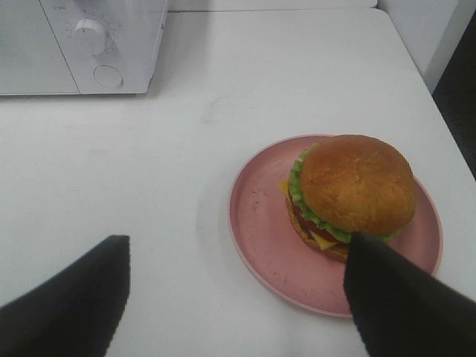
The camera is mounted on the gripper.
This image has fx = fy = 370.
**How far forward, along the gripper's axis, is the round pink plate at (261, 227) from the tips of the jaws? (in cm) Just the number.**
24.0

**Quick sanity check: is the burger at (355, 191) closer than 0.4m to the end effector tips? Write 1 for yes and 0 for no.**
1

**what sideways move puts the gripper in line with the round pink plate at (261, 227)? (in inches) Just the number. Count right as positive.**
1.2

